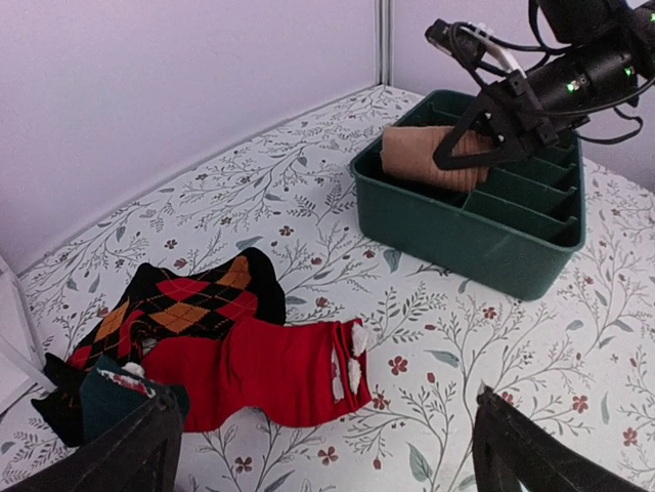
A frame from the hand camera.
### Estimate how far from the lens the spot at [425, 245] is. In centimeters, please.
33.3 centimetres.

### Check which of the spot at [246, 49] and the spot at [338, 467] is farther from the camera.
The spot at [246, 49].

### How big is the depth gap between the spot at [425, 346] and the spot at [114, 445]? In centimeters, please.
22.0 centimetres.

